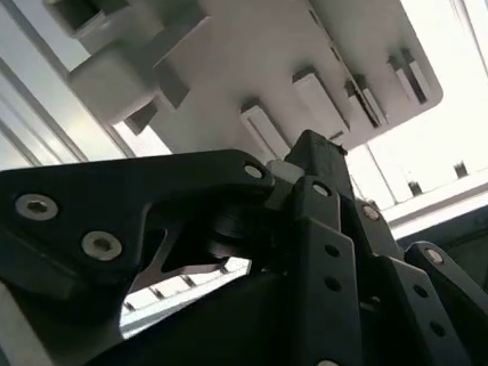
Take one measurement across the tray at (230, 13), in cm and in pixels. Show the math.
Real span ≈ 23.1 cm
Edges: (67, 34), (416, 34)
Span in the image = 416 - 67 = 349 px
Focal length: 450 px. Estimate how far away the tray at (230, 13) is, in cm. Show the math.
Distance from the camera = focal length × real span / span in the image = 450 × 23.1 / 349 = 29.8 cm
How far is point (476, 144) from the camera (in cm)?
36.1
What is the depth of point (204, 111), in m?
0.348
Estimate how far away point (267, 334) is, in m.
0.077
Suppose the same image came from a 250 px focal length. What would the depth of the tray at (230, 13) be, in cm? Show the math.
Distance from the camera = focal length × real span / span in the image = 250 × 23.1 / 349 = 16.5 cm
